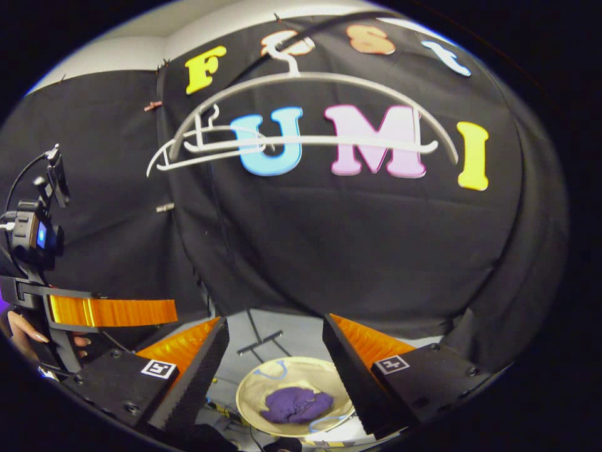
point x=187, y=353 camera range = 78 mm
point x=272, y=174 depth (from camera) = 723 mm
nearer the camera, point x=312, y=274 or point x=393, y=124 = point x=393, y=124
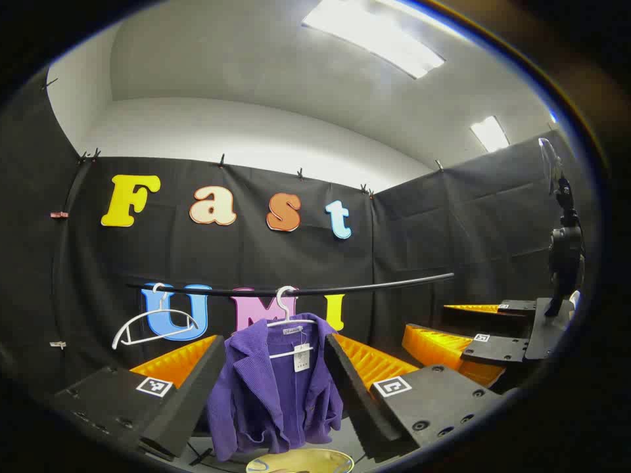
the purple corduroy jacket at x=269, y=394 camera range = 325 mm
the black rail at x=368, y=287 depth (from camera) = 449 mm
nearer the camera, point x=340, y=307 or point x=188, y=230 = point x=188, y=230
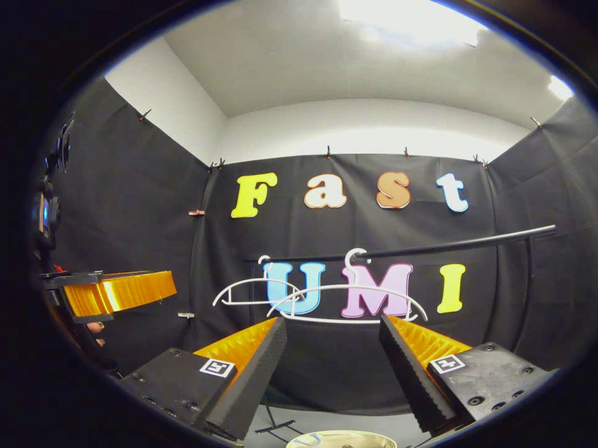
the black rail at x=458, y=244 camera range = 250 mm
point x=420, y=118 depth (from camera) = 1424 mm
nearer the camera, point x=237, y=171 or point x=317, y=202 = point x=317, y=202
